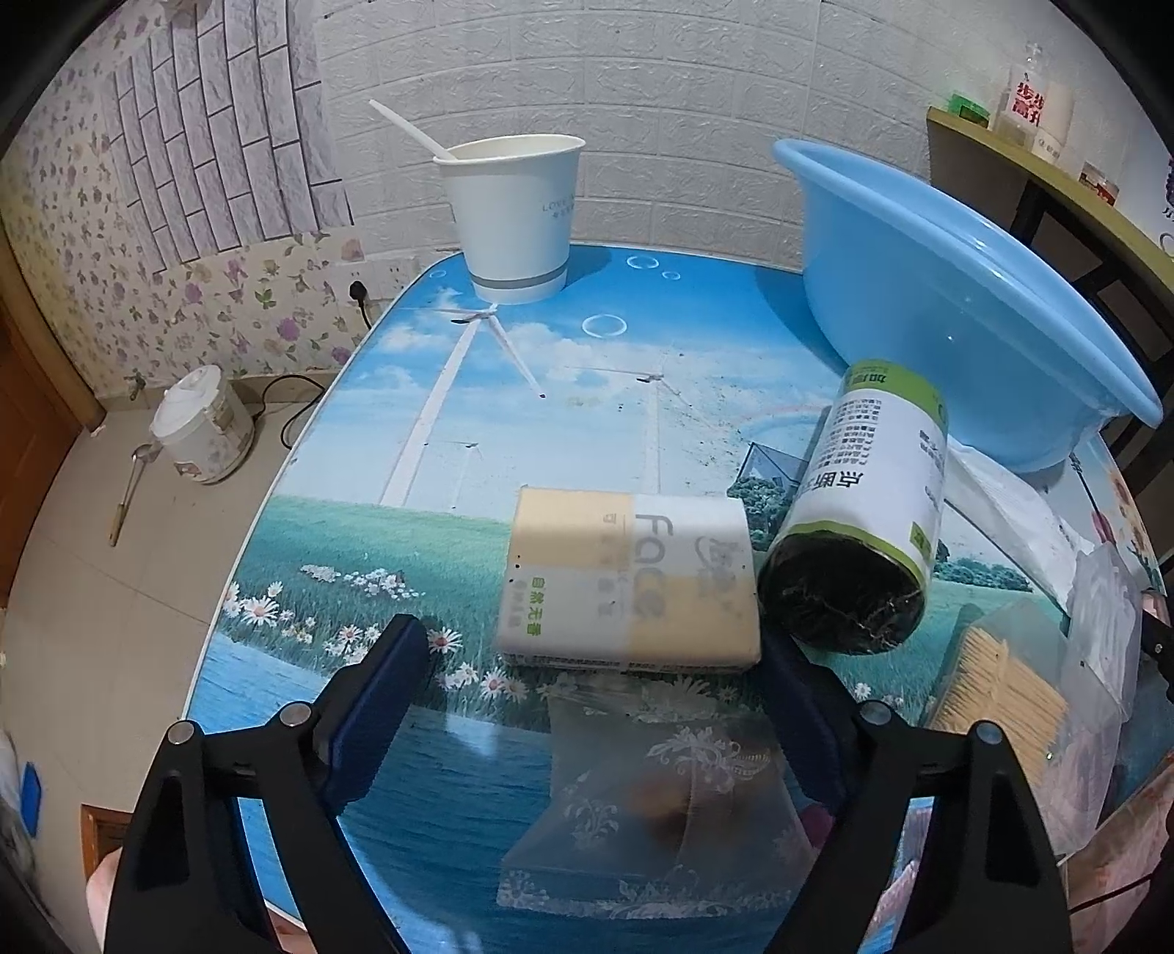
the tissue pack real width:
6.1 centimetres
the tissue pack depth value:
10.4 centimetres
foreground pick, the table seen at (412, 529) vs the paper cup:
The table
